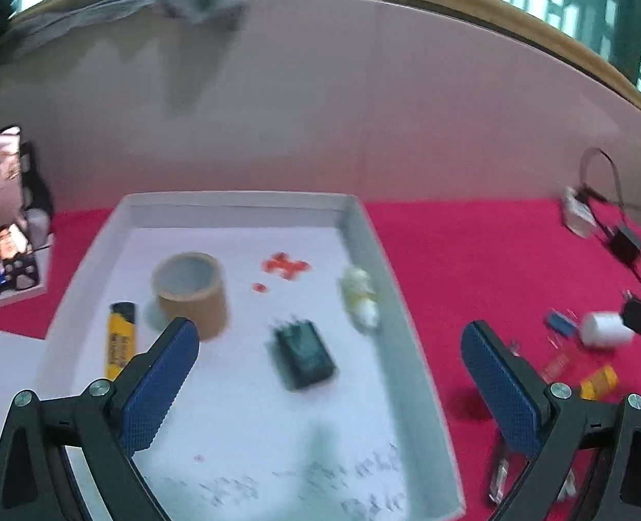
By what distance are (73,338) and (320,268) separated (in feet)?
0.749

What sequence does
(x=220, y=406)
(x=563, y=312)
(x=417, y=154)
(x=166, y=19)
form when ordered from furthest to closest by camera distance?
1. (x=417, y=154)
2. (x=563, y=312)
3. (x=166, y=19)
4. (x=220, y=406)

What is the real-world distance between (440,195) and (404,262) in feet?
0.514

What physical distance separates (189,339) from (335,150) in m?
0.293

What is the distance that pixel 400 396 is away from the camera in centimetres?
19.9

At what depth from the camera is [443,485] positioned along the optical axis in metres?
0.134

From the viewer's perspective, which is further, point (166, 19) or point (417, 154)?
point (417, 154)

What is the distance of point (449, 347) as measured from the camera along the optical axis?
9.45 inches

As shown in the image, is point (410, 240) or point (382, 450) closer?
point (382, 450)

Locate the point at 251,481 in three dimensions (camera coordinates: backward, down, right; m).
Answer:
(-0.153, 0.132, -0.041)

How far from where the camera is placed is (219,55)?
0.833 feet

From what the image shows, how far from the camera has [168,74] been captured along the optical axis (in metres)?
0.253

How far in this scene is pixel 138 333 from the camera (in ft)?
0.716

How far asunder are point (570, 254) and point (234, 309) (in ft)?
1.423

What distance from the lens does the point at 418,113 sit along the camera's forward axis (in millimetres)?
332

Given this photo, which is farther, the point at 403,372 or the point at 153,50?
the point at 153,50

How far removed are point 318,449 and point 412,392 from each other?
7.0 cm

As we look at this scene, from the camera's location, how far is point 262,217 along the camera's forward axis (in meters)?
0.328

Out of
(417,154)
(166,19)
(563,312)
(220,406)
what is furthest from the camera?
(417,154)

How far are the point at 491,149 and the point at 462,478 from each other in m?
0.401

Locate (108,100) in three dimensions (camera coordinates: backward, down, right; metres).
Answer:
(-0.251, -0.165, -0.229)

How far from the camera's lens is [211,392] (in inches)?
7.66

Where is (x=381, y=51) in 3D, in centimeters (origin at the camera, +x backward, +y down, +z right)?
(-27.9, -22.0, 6.4)
